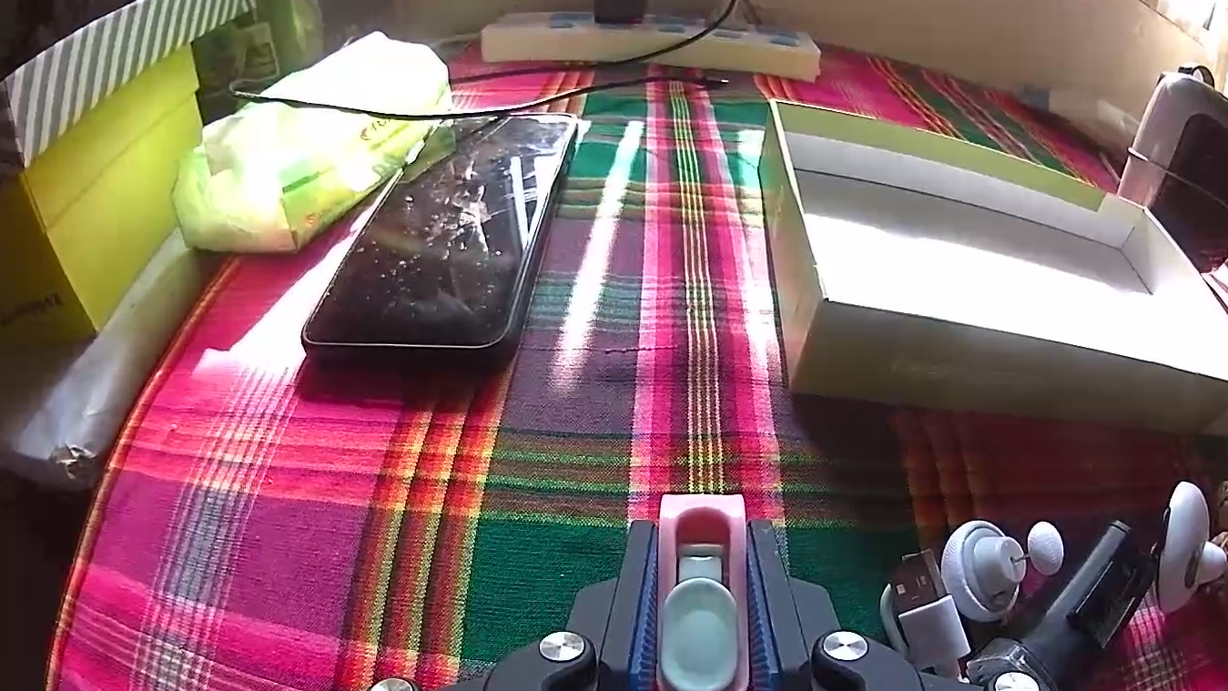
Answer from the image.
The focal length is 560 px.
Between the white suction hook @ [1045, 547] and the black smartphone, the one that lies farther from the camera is the black smartphone.
